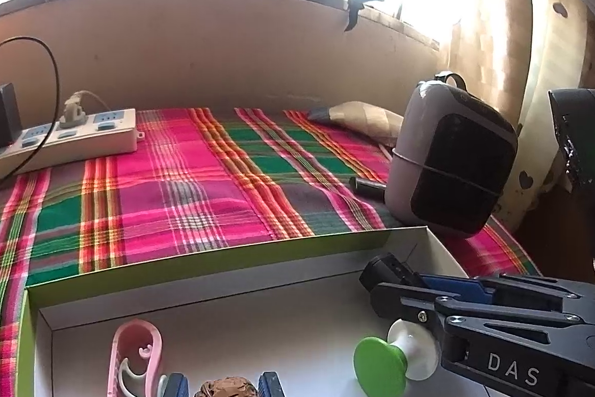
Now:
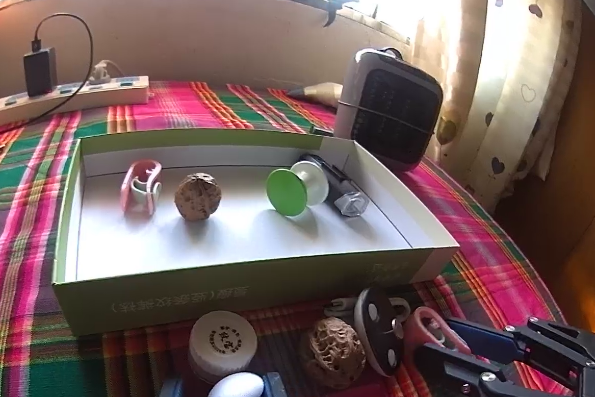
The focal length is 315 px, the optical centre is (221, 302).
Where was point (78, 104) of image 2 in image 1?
[46, 160]
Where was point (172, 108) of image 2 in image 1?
[169, 159]
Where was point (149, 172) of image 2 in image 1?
[145, 355]
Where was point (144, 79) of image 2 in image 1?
[130, 115]
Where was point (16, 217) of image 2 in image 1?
out of view
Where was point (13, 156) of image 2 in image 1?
out of view
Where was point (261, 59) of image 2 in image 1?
[273, 72]
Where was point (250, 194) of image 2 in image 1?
[297, 354]
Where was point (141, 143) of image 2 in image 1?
[124, 284]
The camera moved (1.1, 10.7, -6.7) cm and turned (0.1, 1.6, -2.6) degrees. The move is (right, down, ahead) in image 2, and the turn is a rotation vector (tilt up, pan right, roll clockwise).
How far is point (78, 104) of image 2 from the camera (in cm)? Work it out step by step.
In image 1: (46, 160)
Lens distortion: too large to triangulate
Estimated depth ≈ 31.5 cm
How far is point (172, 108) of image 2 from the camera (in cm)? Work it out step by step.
In image 1: (169, 159)
Lens distortion: too large to triangulate
Estimated depth ≈ 33.7 cm
